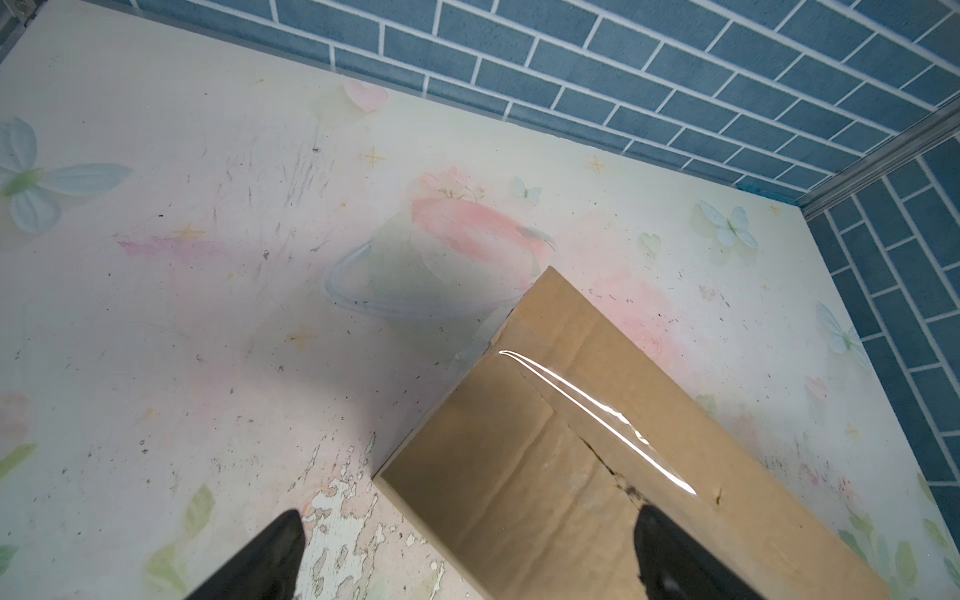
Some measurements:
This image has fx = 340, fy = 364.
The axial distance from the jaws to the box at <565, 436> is 52 mm.
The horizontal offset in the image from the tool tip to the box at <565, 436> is 45 mm right.
